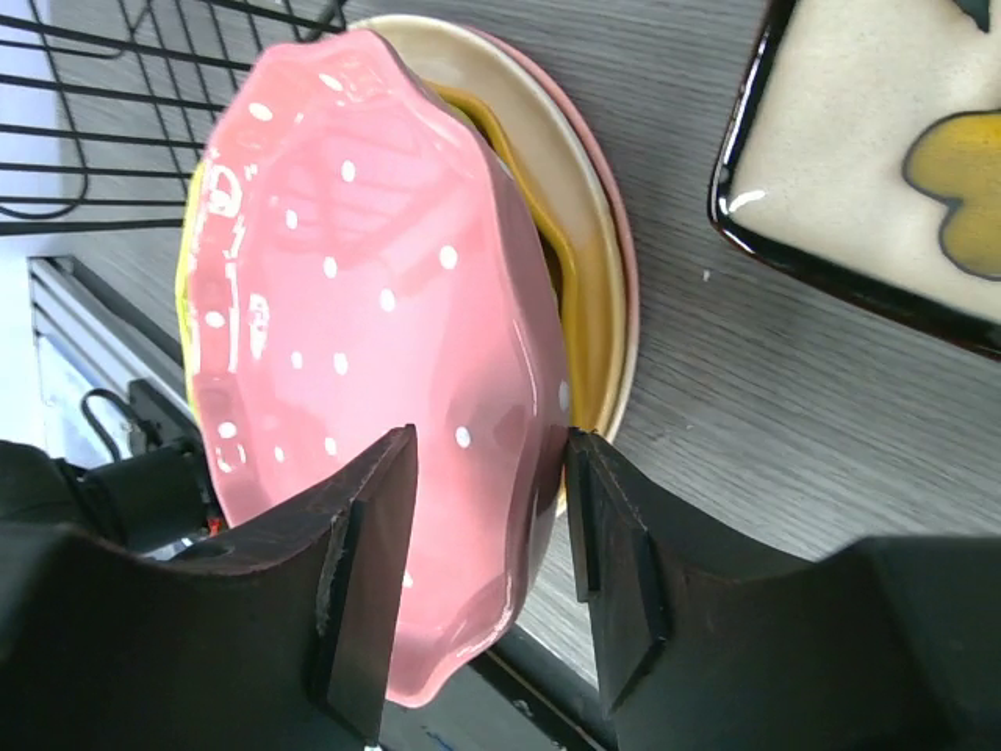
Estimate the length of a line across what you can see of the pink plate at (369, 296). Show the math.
Real size ≈ 17.3 cm
Edge pixels: (313, 44), (440, 683)
Size in the image = √((440 - 313)² + (683 - 44)²) = 651 px
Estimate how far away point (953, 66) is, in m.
0.114
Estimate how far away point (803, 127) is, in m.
0.127
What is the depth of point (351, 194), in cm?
17.6
